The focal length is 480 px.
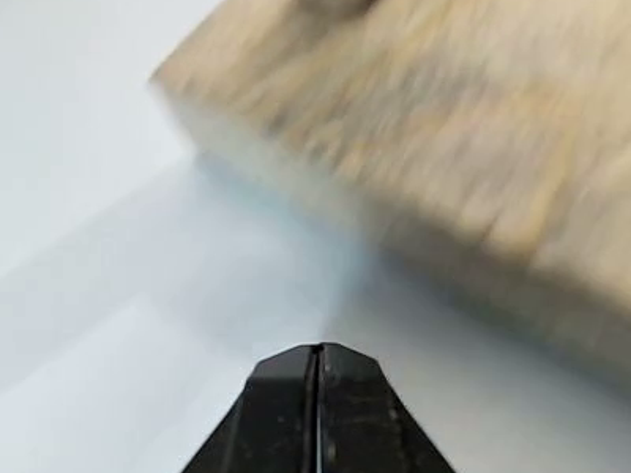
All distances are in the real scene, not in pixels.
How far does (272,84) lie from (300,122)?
12mm

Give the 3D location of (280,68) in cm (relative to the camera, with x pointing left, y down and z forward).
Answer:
(0.8, -3.6, 11.5)

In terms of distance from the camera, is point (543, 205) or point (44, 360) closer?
point (543, 205)

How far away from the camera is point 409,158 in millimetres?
94

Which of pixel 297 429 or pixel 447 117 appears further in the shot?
pixel 447 117

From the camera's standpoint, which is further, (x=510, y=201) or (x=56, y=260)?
(x=56, y=260)

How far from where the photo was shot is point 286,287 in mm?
108

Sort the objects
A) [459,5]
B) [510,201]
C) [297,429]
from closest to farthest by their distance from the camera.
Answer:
[297,429] → [510,201] → [459,5]

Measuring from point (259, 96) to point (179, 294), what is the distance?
0.049 metres

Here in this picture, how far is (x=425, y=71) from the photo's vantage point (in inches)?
4.07

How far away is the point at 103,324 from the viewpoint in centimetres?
11.5

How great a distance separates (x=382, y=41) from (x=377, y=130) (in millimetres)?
23

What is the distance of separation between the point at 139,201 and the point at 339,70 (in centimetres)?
6.4

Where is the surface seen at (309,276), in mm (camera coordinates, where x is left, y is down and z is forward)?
(1, 9, 108)

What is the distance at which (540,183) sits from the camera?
8.3 centimetres

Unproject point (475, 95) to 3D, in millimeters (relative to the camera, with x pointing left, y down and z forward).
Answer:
(-30, -26, 97)

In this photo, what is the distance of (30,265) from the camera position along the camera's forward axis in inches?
5.13

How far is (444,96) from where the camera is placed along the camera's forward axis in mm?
99

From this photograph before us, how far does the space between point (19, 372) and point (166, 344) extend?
3.8cm

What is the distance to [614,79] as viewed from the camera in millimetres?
91

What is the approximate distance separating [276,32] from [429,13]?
3.4cm

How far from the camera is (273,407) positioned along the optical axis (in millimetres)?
66

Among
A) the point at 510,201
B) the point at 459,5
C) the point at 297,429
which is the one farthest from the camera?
the point at 459,5
